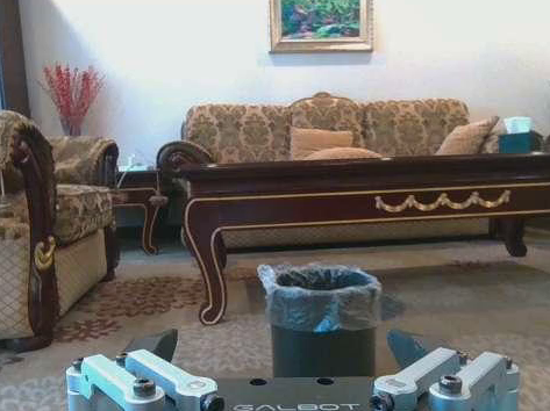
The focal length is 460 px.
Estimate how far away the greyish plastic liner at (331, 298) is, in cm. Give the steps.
Actual size ~ 22.0 cm
Edge pixels: (266, 298), (380, 298)
Size in pixels = 380 - 266 = 114 px
Distance from the camera = focal length * actual size / size in pixels = 460 * 22.0 / 114 = 88.8 cm
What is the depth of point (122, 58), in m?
3.40
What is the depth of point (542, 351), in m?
1.17
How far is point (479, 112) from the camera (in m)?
3.64
